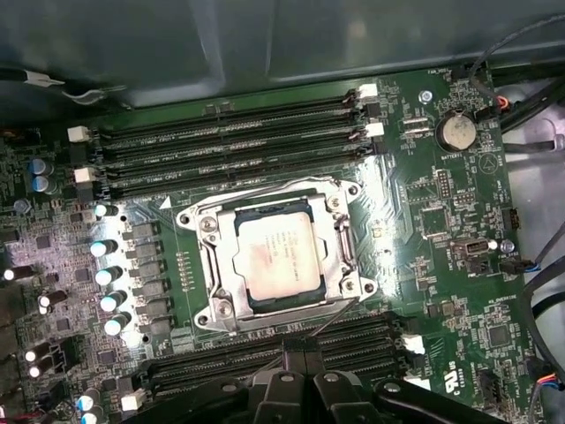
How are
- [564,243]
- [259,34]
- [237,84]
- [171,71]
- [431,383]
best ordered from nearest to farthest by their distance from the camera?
[259,34]
[171,71]
[237,84]
[431,383]
[564,243]

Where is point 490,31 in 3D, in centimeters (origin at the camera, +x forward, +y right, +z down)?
(17.1, 10.3, -9.1)

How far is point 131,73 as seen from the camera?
0.156 m

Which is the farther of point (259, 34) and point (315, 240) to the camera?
point (315, 240)

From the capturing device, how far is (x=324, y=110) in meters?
0.194

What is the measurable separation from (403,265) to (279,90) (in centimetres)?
12.1

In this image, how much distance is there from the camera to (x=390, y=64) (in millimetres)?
193

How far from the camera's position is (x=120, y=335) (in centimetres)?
18.7

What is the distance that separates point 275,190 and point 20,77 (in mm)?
121

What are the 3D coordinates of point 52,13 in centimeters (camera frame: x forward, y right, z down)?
(10.8, -7.1, -6.3)

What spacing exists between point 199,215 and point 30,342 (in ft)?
0.364

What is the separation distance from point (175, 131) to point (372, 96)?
10.6 cm

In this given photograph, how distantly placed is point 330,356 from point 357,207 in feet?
0.275

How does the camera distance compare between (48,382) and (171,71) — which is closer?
(171,71)

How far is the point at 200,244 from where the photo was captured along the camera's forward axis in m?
0.187

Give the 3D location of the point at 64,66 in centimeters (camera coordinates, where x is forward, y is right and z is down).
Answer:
(14.1, -8.8, -6.0)

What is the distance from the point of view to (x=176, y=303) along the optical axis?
189mm

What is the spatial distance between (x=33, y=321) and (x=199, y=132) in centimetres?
13.3

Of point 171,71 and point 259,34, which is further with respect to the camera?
point 171,71

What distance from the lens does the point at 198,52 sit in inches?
5.74

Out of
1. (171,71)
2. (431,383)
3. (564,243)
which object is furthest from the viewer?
(564,243)

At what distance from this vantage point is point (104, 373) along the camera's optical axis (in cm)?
18.6

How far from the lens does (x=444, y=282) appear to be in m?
0.204
